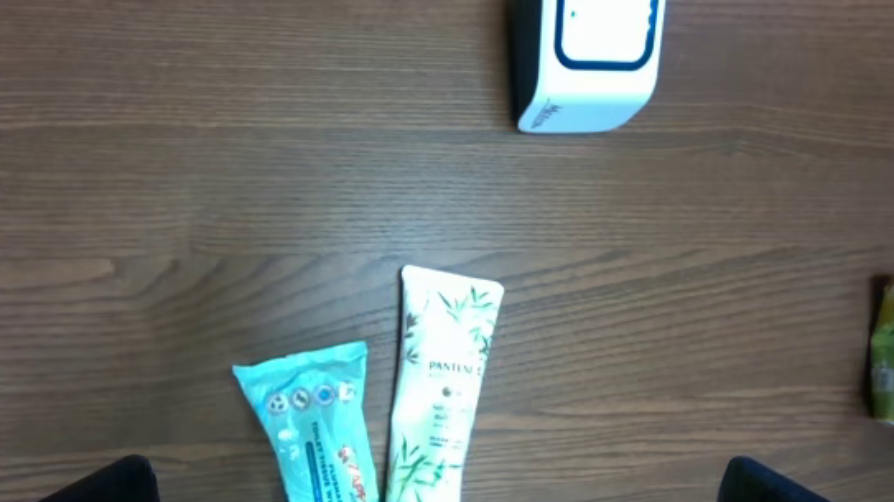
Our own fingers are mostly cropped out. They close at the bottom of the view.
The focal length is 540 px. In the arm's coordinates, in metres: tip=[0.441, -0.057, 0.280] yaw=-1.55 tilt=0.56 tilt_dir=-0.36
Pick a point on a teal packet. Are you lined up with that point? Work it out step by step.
Teal packet: at (303, 387)
Spot straight below the gripper: (336, 371)
Error right in the image ≈ -0.020 m
Error up in the image ≈ -0.011 m
Image right, in the arm's axes = (cos(yaw), sin(yaw)) = (cos(-1.55), sin(-1.55)) = (0.021, -1.000)
Image up, in the arm's axes = (-sin(yaw), cos(yaw)) = (1.000, 0.021)
Move = error right × image right + error up × image up = -0.020 × (0.021, -1.000) + (-0.011) × (1.000, 0.021) = (-0.011, 0.020) m
Target = tip + move = (0.441, -0.057) + (-0.011, 0.020) = (0.430, -0.037) m
Distance to move = √((-0.011)² + 0.020²) = 0.023 m
Lined up (within 0.02 m)? 0.023 ≥ 0.02, so no
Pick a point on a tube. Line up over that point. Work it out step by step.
Tube: at (450, 302)
Spot straight below the gripper: (336, 371)
Error right in the image ≈ 0.078 m
Error up in the image ≈ 0.047 m
Image right, in the arm's axes = (cos(yaw), sin(yaw)) = (cos(-1.55), sin(-1.55)) = (0.021, -1.000)
Image up, in the arm's axes = (-sin(yaw), cos(yaw)) = (1.000, 0.021)
Move = error right × image right + error up × image up = 0.078 × (0.021, -1.000) + 0.047 × (1.000, 0.021) = (0.049, -0.077) m
Target = tip + move = (0.441, -0.057) + (0.049, -0.077) = (0.490, -0.134) m
Distance to move = √(0.049² + (-0.077)²) = 0.091 m
Lined up to begin with (within 0.02 m)? 0.091 ≥ 0.02, so no
